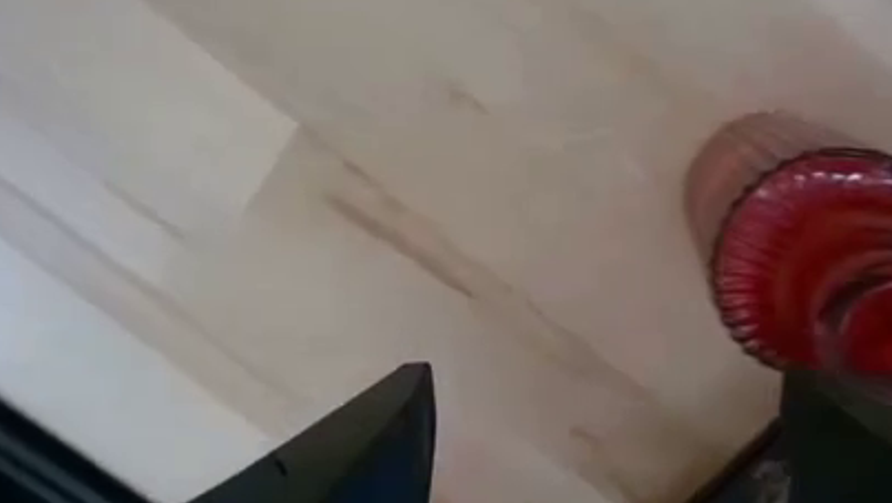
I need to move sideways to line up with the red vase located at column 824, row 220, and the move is 4.7cm to the right.
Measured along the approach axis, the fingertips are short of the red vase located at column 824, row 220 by 5.1cm.
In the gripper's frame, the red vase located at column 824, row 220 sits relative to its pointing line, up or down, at 1.2cm up.
